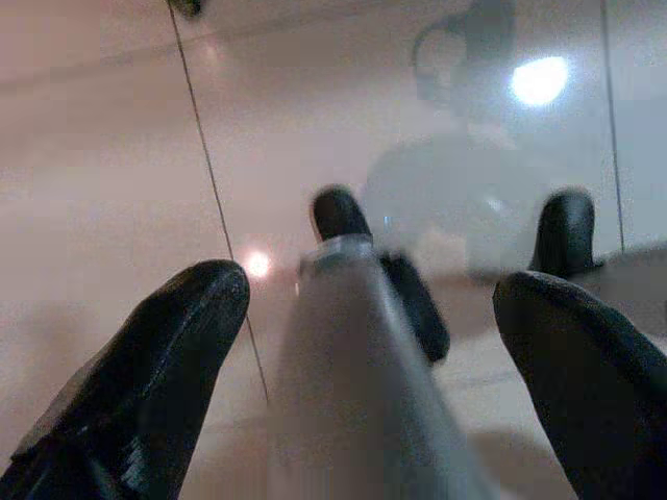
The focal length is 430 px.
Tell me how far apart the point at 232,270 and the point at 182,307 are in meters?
0.025

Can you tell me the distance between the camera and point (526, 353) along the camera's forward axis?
0.309 feet

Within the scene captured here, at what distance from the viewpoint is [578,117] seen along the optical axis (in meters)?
0.558

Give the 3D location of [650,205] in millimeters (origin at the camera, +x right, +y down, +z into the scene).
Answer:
(438, -60, 583)

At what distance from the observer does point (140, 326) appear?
0.071 m

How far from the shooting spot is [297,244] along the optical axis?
0.597m

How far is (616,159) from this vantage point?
1.866 feet

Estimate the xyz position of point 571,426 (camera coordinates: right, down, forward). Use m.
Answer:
(0.044, 0.034, 0.079)

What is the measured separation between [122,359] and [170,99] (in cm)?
57.7

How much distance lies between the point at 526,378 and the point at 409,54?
0.537m

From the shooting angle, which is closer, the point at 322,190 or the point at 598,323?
the point at 598,323

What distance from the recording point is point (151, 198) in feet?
1.928

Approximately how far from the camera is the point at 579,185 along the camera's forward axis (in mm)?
575

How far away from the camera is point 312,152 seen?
1.889 feet

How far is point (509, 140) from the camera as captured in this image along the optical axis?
1.857ft

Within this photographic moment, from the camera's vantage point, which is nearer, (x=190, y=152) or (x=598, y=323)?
(x=598, y=323)

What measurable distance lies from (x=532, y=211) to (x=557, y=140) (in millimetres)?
101

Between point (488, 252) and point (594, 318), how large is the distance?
0.550 m

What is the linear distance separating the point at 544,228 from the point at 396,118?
26.5 cm

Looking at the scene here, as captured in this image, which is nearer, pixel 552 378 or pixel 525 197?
pixel 552 378

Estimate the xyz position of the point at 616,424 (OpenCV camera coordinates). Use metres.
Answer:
(0.045, 0.028, 0.067)
